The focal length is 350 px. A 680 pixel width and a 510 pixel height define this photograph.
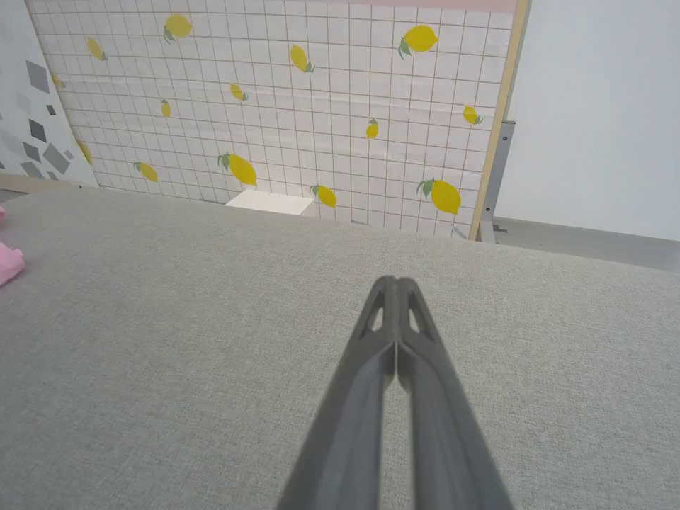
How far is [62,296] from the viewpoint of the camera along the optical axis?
346mm

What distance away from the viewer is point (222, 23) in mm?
839

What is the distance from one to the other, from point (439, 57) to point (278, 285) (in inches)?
25.69

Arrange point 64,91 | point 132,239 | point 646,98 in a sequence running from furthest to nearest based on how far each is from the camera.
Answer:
point 64,91 → point 646,98 → point 132,239

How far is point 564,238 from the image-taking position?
3.262 feet

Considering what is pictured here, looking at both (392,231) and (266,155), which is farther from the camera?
(266,155)

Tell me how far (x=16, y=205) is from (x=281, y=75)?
1.916 feet

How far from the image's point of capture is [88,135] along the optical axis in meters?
1.162

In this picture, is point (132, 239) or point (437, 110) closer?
point (132, 239)

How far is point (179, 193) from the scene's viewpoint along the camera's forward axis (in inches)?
46.55

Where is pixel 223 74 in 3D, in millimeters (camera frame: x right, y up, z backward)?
(-290, 455, -906)

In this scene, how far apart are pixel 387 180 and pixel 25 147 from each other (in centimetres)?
127.3

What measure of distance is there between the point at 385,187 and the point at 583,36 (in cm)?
57.8

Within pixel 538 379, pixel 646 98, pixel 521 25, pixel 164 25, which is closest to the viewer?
pixel 538 379

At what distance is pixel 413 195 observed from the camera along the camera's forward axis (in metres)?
0.913

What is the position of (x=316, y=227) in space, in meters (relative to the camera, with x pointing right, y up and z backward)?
(-0.028, 0.035, -0.449)

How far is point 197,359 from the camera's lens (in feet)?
0.911

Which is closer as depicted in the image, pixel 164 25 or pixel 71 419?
pixel 71 419

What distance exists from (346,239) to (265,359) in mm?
190

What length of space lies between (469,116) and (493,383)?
692 mm

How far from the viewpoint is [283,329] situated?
0.297m

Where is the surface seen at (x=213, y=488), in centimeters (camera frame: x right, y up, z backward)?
(-7.1, -13.2, -20.4)

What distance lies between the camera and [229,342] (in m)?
0.289
